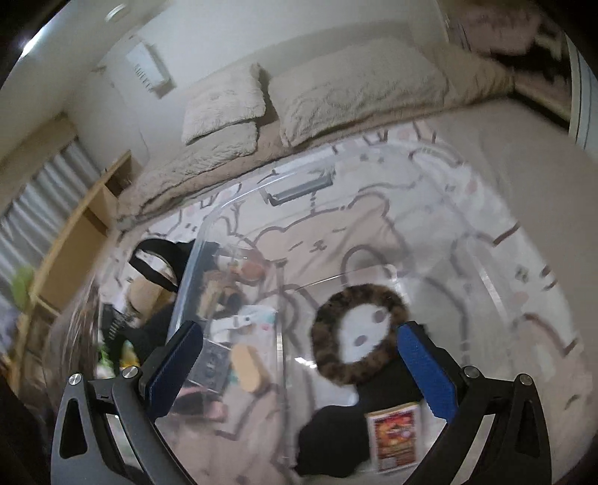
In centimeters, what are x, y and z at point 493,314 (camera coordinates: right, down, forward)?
(27.9, 8.3, 24.1)

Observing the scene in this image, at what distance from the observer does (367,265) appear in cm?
38.8

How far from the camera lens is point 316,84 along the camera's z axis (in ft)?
2.159

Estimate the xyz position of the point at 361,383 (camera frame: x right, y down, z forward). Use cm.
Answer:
(7.6, 16.0, 25.3)

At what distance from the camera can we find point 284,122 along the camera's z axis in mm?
729

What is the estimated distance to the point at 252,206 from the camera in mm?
301

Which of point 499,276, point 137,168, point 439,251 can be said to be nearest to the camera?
point 499,276

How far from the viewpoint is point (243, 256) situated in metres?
0.438

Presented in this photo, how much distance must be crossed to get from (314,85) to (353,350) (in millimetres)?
827

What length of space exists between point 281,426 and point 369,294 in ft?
0.785

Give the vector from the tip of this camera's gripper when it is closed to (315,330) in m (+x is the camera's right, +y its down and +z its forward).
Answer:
(0.019, 0.071, 0.195)

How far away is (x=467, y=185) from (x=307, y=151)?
50.8cm

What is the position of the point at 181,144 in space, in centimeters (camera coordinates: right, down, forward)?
(-55.1, -51.9, 86.4)

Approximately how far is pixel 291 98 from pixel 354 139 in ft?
1.008

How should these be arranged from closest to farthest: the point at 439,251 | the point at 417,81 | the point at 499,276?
the point at 499,276, the point at 439,251, the point at 417,81

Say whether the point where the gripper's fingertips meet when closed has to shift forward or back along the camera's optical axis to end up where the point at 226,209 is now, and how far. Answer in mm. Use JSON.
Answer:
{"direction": "forward", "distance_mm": 161}

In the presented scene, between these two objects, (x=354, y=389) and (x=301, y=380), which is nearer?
(x=354, y=389)

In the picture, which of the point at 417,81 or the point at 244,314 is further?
the point at 417,81

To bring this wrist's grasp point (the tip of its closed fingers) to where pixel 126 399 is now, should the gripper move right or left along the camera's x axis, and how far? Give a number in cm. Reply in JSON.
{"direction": "left", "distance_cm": 5.8}

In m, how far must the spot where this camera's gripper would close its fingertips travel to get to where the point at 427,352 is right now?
0.072

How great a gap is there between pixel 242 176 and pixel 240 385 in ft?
2.264

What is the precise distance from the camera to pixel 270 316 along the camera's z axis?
37.5 centimetres

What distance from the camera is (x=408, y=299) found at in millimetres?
321

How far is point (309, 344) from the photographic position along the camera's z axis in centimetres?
34.1

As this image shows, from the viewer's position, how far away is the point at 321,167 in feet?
0.884

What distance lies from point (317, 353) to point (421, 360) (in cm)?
23.5

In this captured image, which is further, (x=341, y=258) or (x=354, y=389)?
(x=341, y=258)
